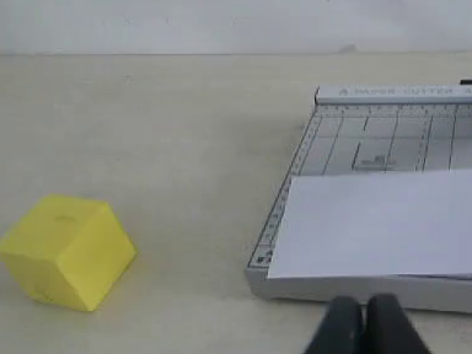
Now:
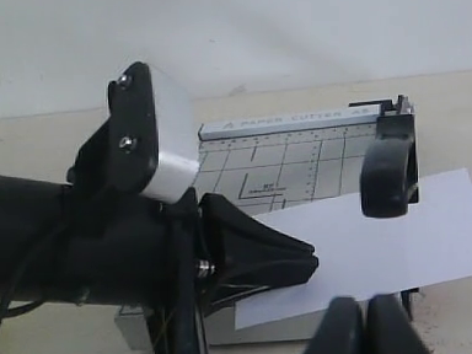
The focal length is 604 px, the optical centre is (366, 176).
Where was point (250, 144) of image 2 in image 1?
[362, 113]
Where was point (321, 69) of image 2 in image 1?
[430, 36]
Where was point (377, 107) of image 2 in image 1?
out of view
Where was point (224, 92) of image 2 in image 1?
[333, 51]
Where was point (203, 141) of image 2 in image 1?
[318, 105]
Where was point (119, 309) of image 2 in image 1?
[248, 260]
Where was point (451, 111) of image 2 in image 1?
out of view
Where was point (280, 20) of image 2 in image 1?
out of view
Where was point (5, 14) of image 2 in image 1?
out of view
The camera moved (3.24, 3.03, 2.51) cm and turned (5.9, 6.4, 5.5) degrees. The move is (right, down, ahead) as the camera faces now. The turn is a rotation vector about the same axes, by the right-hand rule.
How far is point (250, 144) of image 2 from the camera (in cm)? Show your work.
In image 1: (362, 113)
Lens distortion: small
Without the rotation = (362, 113) rotated by (-5.9, -6.4, -5.5) degrees = (291, 179)
Disparity in x = 291 − 250 = 41 px
Pixels from centre = 291 − 366 = -75 px
Depth = (focal length × move right − pixels from centre × move ahead) ÷ disparity = (604 × 3.24 − (-75) × 2.51) ÷ 41 = (1956.96 − (-188.25)) ÷ 41 = 2145.21 ÷ 41 = 52.3 cm
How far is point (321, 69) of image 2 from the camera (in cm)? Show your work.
In image 1: (430, 36)
Lens distortion: small
Without the rotation = (430, 36) rotated by (-5.9, -6.4, -5.5) degrees = (351, 99)
Disparity in x = 351 − 321 = 30 px
Pixels from centre = 351 − 366 = -15 px
Depth = (focal length × move right − pixels from centre × move ahead) ÷ disparity = (604 × 3.24 − (-15) × 2.51) ÷ 30 = (1956.96 − (-37.65)) ÷ 30 = 1994.61 ÷ 30 = 66.5 cm
